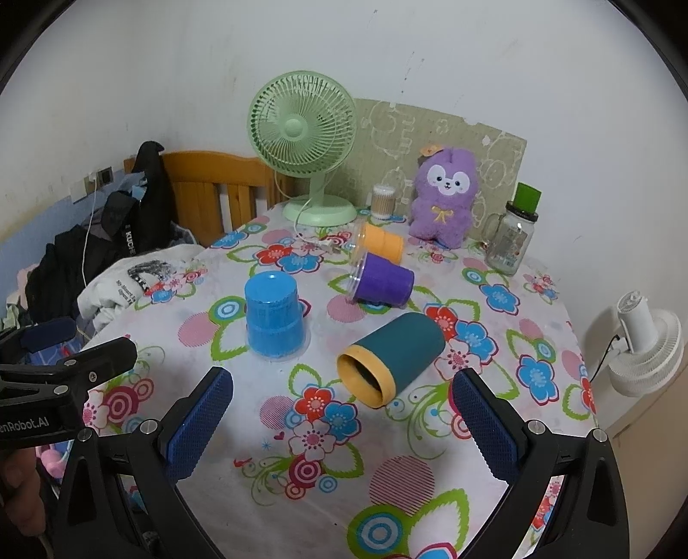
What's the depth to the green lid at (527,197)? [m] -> 0.380 m.
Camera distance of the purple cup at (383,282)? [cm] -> 32.8 cm.
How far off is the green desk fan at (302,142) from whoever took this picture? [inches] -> 16.3 in.
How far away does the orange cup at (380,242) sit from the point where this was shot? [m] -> 0.404 m.
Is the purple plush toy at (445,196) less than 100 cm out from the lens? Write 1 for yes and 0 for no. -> 1
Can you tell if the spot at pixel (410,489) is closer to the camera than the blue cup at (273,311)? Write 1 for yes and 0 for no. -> 1
